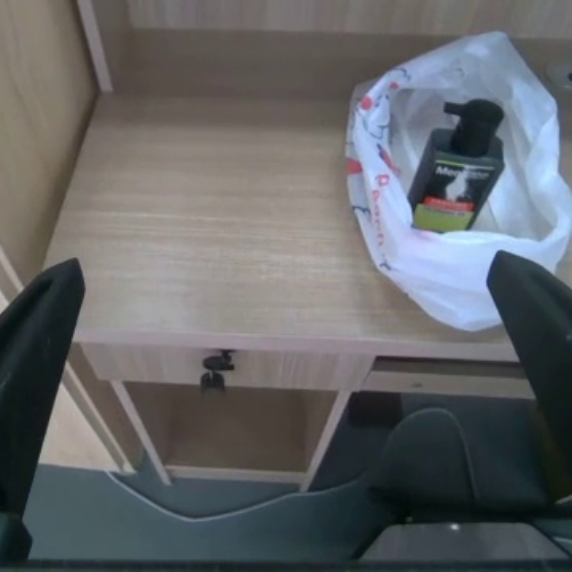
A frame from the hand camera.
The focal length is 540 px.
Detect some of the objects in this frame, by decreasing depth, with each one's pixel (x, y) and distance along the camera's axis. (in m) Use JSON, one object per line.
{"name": "wooden cabinet", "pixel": [253, 434], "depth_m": 1.005}
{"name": "black pump bottle", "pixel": [458, 169], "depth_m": 0.437}

